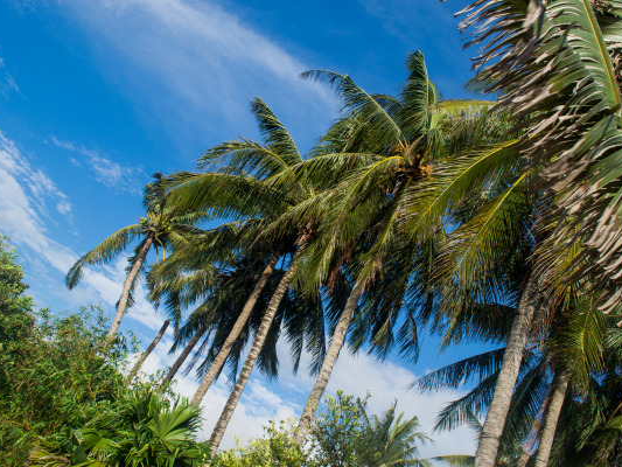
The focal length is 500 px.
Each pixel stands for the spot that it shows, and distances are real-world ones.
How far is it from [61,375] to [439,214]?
27.5 feet

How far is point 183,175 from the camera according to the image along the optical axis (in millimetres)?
11225

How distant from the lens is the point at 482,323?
1242 centimetres

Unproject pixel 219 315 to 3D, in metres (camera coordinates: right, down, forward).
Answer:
(-3.62, 3.27, 19.68)

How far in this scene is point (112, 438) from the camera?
7.19 metres

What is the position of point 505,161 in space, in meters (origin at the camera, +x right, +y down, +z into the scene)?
(2.84, -1.05, 7.30)

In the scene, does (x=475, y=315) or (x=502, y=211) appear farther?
(x=475, y=315)

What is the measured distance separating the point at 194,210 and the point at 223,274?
22.8ft

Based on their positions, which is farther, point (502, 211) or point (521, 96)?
point (502, 211)

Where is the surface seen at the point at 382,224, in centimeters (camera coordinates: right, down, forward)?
(166, -21, 1165)

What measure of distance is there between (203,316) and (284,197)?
29.7ft

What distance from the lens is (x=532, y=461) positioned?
47.5 feet

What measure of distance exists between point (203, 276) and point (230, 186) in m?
8.51

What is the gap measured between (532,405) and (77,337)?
1251 centimetres

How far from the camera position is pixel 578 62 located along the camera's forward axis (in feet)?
8.10

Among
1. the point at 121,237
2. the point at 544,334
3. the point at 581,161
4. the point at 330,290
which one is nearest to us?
the point at 581,161

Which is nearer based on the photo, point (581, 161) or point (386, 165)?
point (581, 161)

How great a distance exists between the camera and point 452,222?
10680 mm

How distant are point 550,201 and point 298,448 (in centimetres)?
555

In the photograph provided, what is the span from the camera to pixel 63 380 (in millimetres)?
10838

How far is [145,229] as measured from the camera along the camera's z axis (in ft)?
71.5

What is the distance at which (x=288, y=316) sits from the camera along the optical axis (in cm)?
1821

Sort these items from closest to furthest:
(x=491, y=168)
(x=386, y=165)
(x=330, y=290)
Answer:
(x=491, y=168) < (x=386, y=165) < (x=330, y=290)
